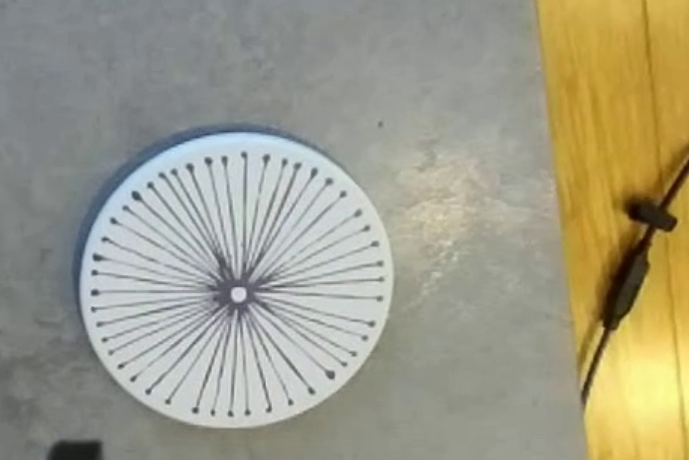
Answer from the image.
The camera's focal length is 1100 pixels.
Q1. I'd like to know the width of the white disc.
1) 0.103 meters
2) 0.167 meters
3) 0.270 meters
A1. 1

